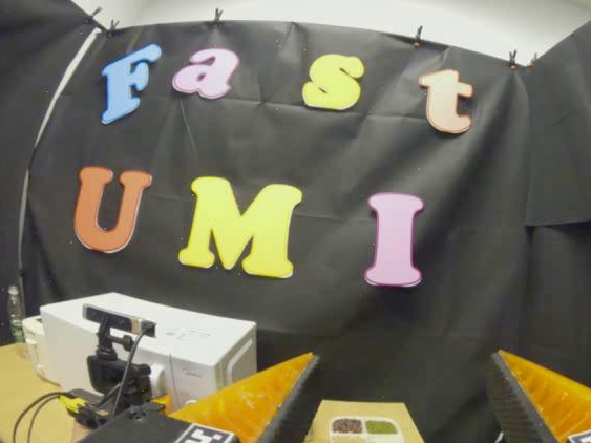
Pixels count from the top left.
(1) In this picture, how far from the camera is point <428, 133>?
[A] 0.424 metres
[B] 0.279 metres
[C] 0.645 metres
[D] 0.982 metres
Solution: D
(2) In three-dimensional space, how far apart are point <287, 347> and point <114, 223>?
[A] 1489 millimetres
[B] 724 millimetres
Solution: B
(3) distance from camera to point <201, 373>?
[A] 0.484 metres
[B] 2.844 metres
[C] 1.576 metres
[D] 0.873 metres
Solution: A
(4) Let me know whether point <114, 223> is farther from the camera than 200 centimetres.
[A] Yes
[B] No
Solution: B
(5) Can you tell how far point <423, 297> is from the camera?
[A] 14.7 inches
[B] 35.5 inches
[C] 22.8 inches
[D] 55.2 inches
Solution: B
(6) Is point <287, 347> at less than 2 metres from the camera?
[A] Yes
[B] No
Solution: A
